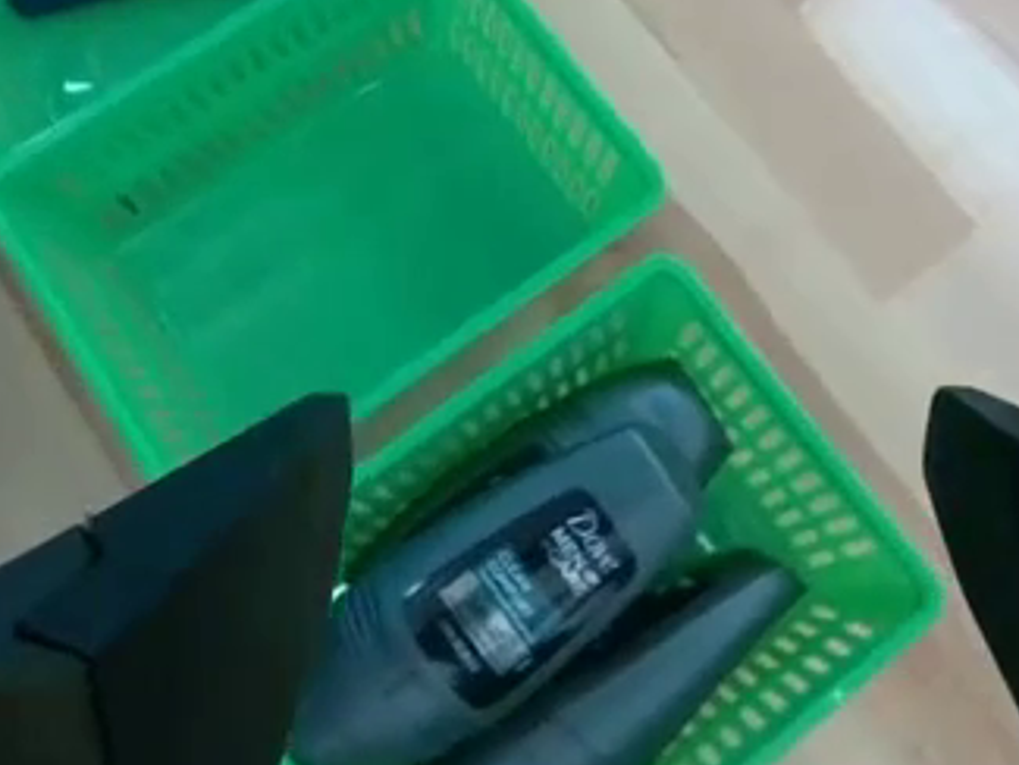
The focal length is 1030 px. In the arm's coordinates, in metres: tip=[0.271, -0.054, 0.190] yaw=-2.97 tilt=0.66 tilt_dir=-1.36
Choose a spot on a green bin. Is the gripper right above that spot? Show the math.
Green bin: at (797, 512)
Going straight down, the gripper lands at: (632, 530)
Offset right in the picture ≈ 0.045 m
Offset up in the picture ≈ 0.007 m
Picture right, in the arm's axes = (cos(yaw), sin(yaw)) = (cos(-2.97), sin(-2.97)) = (-0.985, -0.171)
Picture up, in the arm's axes = (-sin(yaw), cos(yaw)) = (0.171, -0.985)
Move = offset right · picture right + offset up · picture up = 0.045 · (-0.985, -0.171) + 0.007 · (0.171, -0.985) = (-0.043, -0.015) m
Target = tip + move = (0.271, -0.054) + (-0.043, -0.015) = (0.228, -0.069) m
Length of the move = √((-0.043)² + (-0.015)²) = 0.046 m
Lined up (within 0.02 m)? 0.046 ≥ 0.02, so no
